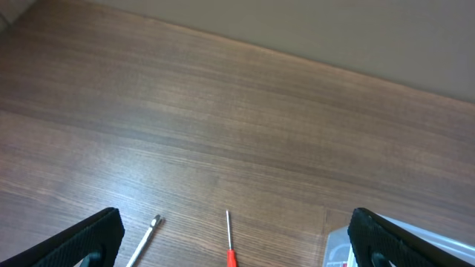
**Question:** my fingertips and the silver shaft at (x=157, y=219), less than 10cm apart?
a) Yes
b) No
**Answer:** b) No

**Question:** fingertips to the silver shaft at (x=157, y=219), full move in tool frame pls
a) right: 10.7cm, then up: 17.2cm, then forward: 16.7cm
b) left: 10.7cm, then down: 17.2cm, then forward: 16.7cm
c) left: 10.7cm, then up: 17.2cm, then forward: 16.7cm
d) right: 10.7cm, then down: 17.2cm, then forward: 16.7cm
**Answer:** b) left: 10.7cm, then down: 17.2cm, then forward: 16.7cm

